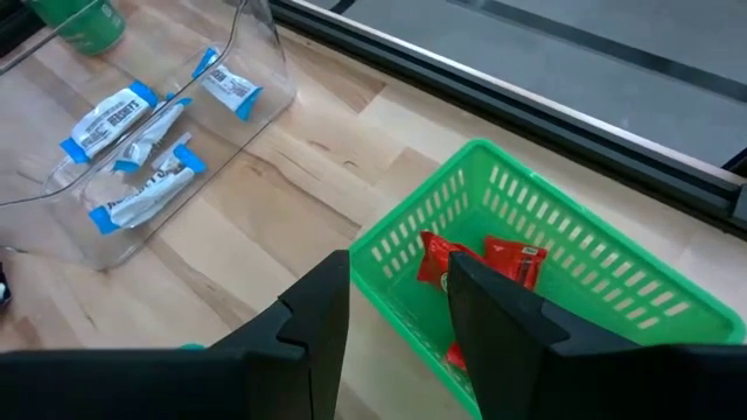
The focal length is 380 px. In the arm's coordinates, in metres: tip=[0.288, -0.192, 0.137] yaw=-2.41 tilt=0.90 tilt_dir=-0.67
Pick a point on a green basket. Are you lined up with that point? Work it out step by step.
Green basket: at (560, 233)
Where the gripper would land if lowered straight down: (437, 348)
Gap right in the image ≈ 0.076 m
Gap up in the image ≈ 0.056 m
Image right, in the arm's axes = (cos(yaw), sin(yaw)) = (cos(-2.41), sin(-2.41)) = (-0.744, -0.668)
Image up, in the arm's axes = (-sin(yaw), cos(yaw)) = (0.668, -0.744)
Move = gap right * image right + gap up * image up = 0.076 * (-0.744, -0.668) + 0.056 * (0.668, -0.744) = (-0.019, -0.092) m
New position = tip + move = (0.288, -0.192) + (-0.019, -0.092) = (0.269, -0.284) m
Length of the move = sqrt((-0.019)^2 + (-0.092)^2) = 0.094 m
Lined up (within 0.02 m)? 0.094 >= 0.02, so no
